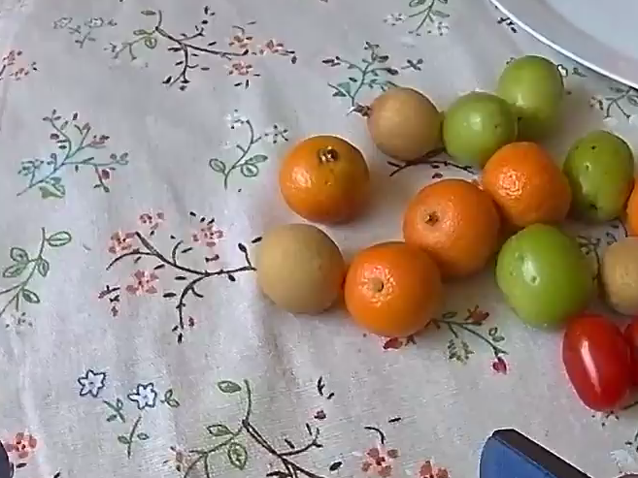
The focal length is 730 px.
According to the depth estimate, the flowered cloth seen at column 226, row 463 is 8.2 inches from the camera.
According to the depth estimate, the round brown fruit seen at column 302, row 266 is 8.7 inches from the camera.
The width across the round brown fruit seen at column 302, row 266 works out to 1.1 inches.
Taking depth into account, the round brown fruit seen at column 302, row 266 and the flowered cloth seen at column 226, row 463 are 2.5 inches apart.
